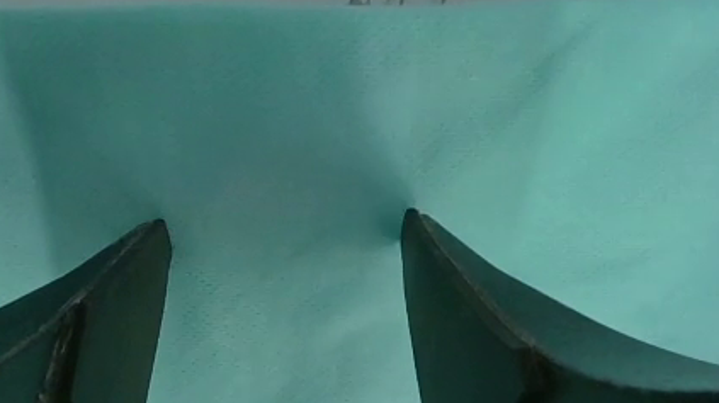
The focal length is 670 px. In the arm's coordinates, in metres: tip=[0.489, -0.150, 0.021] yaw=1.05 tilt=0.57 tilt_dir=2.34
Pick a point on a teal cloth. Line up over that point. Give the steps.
Teal cloth: pixel (614, 143)
Where the gripper would land: (275, 225)
Error right in the image ~ 0.086 m
Error up in the image ~ 0.013 m
Image right, in the arm's axes = (cos(yaw), sin(yaw)) = (cos(1.05), sin(1.05)) = (0.498, 0.867)
Image up, in the arm's axes = (-sin(yaw), cos(yaw)) = (-0.867, 0.498)
Move = error right * image right + error up * image up = 0.086 * (0.498, 0.867) + 0.013 * (-0.867, 0.498) = (0.032, 0.081) m
Goal = tip + move = (0.489, -0.150) + (0.032, 0.081) = (0.521, -0.069) m
Distance to move = sqrt(0.032**2 + 0.081**2) = 0.087 m
Already lined up (within 0.02 m)? 0.087 >= 0.02, so no
